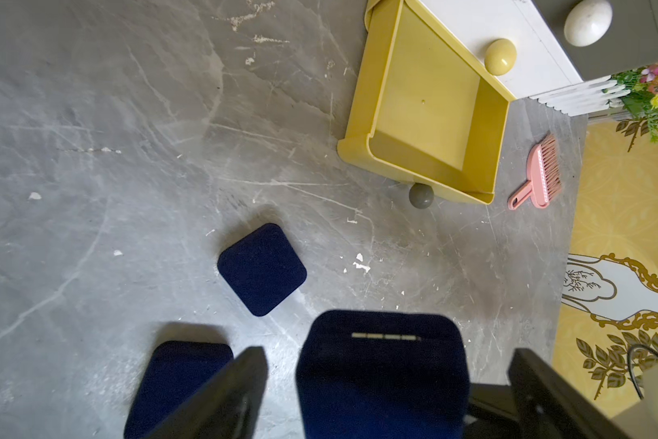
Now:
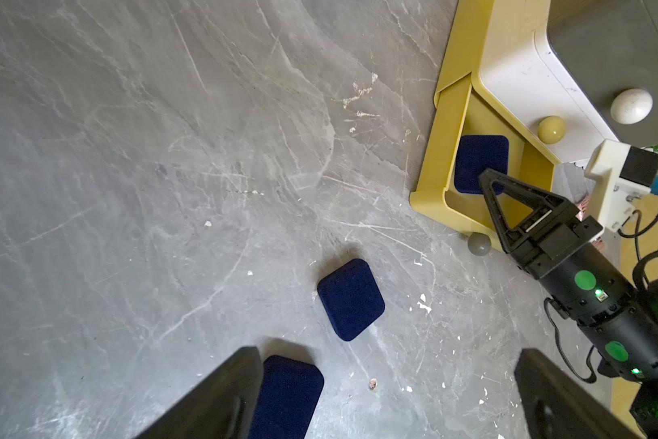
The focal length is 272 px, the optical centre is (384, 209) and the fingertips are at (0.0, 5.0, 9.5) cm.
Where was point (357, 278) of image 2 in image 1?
[266, 246]
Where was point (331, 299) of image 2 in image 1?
[235, 271]
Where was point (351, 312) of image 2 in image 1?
[262, 283]
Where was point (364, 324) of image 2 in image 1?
[279, 294]
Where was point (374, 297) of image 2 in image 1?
[291, 264]
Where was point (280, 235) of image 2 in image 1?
[156, 203]
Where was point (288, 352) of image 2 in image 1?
[189, 334]
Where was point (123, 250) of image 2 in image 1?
out of view
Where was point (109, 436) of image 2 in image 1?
out of view
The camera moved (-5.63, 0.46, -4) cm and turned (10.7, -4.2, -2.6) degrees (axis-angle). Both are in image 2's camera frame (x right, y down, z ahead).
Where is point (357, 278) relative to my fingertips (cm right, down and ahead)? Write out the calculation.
Same point in image 1: (266, 246)
Lens distortion: small
Without the rotation = (266, 246) rotated by (-10.7, 4.2, 2.6) degrees = (282, 293)
Parallax in x = 282 − 357 = -75 px
Pixels from centre = 282 − 384 = -102 px
Depth = (focal length × move right − pixels from centre × move ahead) ÷ parallax = (272 × (-5.63) − (-102) × (-4)) ÷ (-75) = (-1531.36 − 408) ÷ (-75) = -1939.36 ÷ (-75) = 25.9 cm
Right of the camera ≈ -2.6 cm
Down from the camera ≈ 6.2 cm
Offset = (right, down, depth) − fingertips = (-2.6, 6.2, 25.9) − (0.0, 5.0, 9.5) = (-2.6, 1.2, 16.4) cm
Between the fingers? no
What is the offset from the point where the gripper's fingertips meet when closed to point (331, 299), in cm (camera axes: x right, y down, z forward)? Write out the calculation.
Same point in image 1: (235, 271)
Lens distortion: small
Without the rotation = (235, 271) rotated by (-10.7, 4.2, 2.6) degrees = (248, 317)
Parallax in x = 248 − 331 = -83 px
Pixels from centre = 248 − 384 = -136 px
Depth = (focal length × move right − pixels from centre × move ahead) ÷ parallax = (272 × (-5.63) − (-136) × (-4)) ÷ (-83) = (-1531.36 − 544) ÷ (-83) = -2075.36 ÷ (-83) = 25.0 cm
Right of the camera ≈ -4.9 cm
Down from the camera ≈ 7.7 cm
Offset = (right, down, depth) − fingertips = (-4.9, 7.7, 25.0) − (0.0, 5.0, 9.5) = (-4.9, 2.7, 15.5) cm
Between the fingers? no
